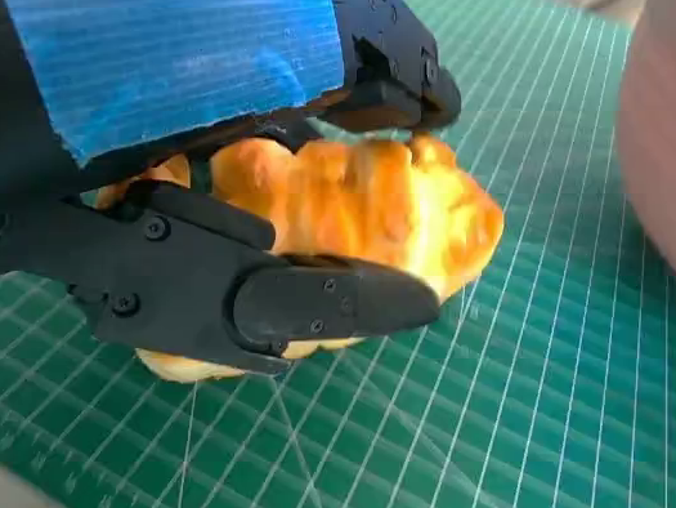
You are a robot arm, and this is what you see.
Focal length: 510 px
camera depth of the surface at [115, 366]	0.134 m
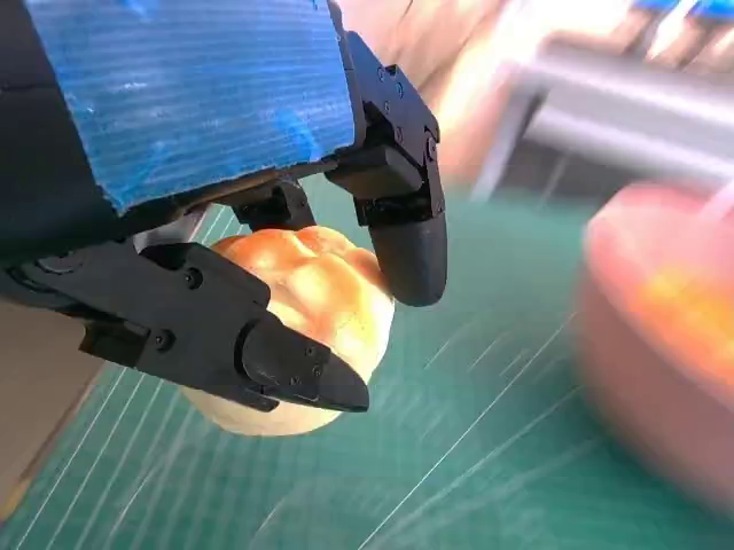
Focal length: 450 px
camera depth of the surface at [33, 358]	0.217 m
